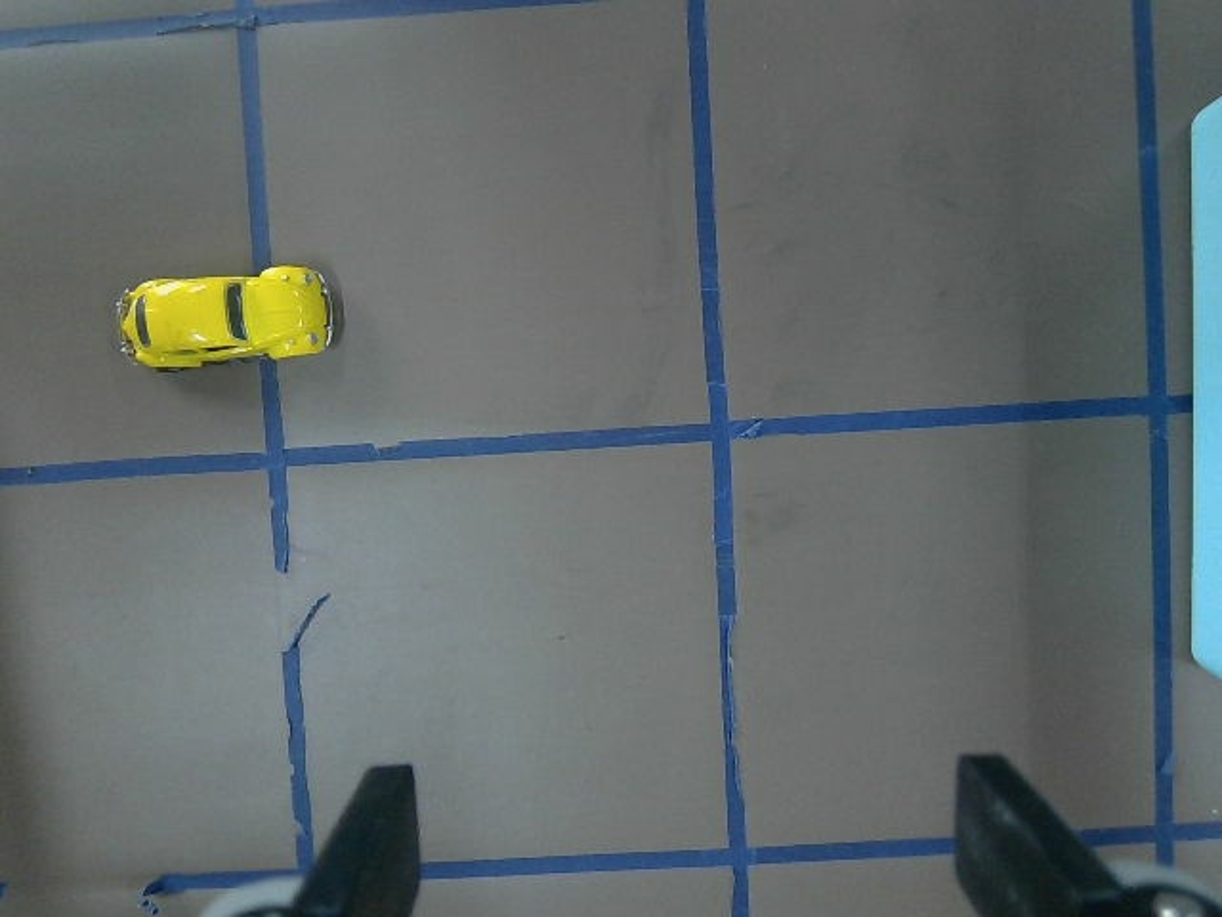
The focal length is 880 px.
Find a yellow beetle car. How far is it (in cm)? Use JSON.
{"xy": [193, 323], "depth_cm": 45.0}
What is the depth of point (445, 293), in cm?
48.6
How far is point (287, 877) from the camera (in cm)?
50.8
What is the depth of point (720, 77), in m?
0.475
